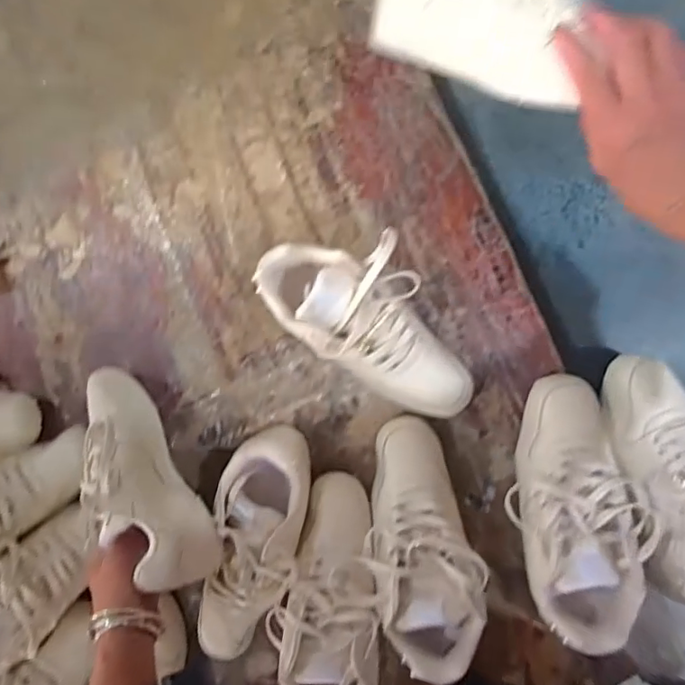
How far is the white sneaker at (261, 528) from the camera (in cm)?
58.0
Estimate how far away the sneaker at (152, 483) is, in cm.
56.2
